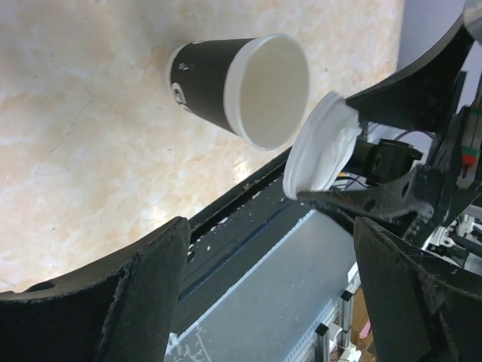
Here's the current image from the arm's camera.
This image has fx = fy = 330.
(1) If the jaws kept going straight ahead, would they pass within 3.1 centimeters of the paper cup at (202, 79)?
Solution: No
